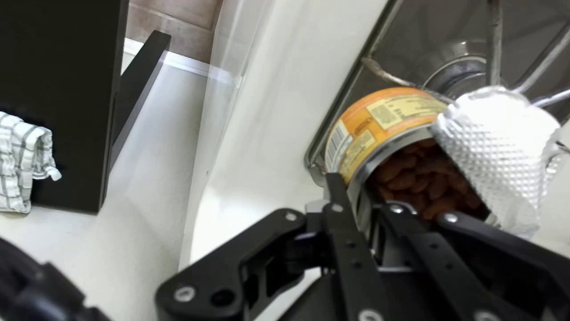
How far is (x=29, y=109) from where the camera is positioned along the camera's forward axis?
0.390 m

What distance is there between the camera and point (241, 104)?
242 mm

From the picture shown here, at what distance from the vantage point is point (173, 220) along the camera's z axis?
1.828 ft

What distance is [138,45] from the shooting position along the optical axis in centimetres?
104.5

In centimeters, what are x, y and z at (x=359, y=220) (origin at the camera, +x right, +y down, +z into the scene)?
(3.4, 2.7, 15.2)

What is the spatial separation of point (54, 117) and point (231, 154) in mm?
280

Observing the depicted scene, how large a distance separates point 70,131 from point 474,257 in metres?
0.462

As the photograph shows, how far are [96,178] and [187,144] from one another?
11.12 inches

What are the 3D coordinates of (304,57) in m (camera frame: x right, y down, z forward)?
(0.012, -0.074, 0.229)

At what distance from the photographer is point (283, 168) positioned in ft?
0.957

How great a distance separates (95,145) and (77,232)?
0.142m

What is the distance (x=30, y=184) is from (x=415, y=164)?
0.482 meters

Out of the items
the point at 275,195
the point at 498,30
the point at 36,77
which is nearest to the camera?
the point at 498,30

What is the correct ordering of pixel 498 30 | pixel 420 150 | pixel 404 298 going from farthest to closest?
1. pixel 498 30
2. pixel 420 150
3. pixel 404 298

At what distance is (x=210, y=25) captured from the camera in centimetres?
106.9

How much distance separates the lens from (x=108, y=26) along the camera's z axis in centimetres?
35.2

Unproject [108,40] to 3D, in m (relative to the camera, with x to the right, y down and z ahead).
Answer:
(-0.196, -0.134, 0.360)

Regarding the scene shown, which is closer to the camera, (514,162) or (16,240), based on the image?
(514,162)

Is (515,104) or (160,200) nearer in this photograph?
(515,104)

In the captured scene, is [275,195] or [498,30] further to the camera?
[275,195]

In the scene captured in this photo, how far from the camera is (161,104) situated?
83.0 cm

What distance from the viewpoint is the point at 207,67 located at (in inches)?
44.08

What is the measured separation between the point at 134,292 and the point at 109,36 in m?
0.328
